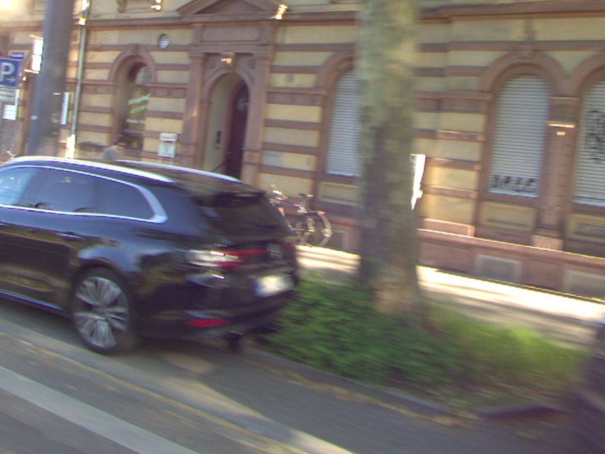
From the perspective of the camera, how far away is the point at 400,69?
16.7 ft

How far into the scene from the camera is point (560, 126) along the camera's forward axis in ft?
34.9

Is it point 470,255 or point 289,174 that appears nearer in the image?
point 470,255

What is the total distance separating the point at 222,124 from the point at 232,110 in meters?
0.46

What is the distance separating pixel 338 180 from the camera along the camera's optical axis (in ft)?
43.1

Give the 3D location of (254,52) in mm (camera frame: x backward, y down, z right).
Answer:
(-13853, -3836, -1084)

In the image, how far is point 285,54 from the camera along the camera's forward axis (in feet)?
44.5

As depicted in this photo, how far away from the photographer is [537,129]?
11.2 metres

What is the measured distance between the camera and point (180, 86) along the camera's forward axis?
14.9 m

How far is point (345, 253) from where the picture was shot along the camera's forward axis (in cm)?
1235

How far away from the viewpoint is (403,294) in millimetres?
5346

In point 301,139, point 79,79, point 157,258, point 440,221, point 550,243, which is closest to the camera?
point 157,258

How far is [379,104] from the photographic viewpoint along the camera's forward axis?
16.9 ft

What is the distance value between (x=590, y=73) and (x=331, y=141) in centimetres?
513

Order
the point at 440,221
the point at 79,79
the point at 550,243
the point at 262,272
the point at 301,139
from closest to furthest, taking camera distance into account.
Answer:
the point at 262,272 → the point at 550,243 → the point at 440,221 → the point at 301,139 → the point at 79,79

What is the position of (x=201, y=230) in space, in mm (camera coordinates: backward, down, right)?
(-4647, 26, -770)

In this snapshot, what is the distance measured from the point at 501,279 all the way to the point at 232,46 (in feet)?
25.3

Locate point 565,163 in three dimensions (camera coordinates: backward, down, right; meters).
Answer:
(-10.69, -1.04, 4.47)

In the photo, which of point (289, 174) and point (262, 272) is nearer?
point (262, 272)

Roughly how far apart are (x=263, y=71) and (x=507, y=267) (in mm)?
6583

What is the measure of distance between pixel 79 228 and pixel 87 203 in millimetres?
239

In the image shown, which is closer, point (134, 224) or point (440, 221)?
point (134, 224)

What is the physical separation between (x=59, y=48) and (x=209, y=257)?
5914 mm
